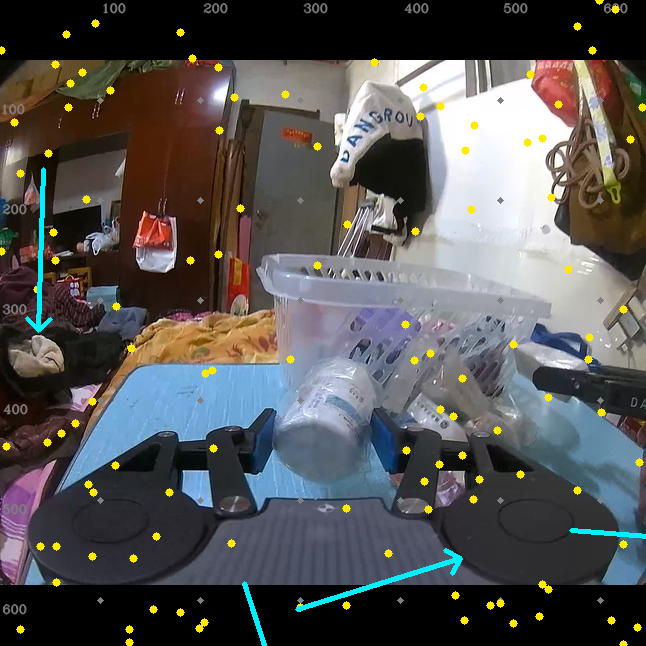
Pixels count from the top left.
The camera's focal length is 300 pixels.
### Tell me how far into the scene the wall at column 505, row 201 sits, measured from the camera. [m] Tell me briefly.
Around 0.804 m.

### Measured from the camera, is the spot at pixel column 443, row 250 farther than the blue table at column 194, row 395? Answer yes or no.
Yes

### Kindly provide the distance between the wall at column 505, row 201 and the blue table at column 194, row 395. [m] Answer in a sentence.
They're about 1.071 m apart.

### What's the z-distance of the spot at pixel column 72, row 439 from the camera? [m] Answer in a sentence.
It's 0.524 m away.

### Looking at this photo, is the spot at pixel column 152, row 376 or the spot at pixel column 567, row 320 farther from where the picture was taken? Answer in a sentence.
That would be the spot at pixel column 567, row 320.

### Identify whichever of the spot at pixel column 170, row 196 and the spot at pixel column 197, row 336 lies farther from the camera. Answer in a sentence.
The spot at pixel column 170, row 196 sits farther back.

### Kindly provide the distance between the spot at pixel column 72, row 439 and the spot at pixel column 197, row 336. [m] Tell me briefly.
Close to 0.611 m.

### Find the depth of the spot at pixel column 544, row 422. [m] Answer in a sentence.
It's about 0.263 m away.

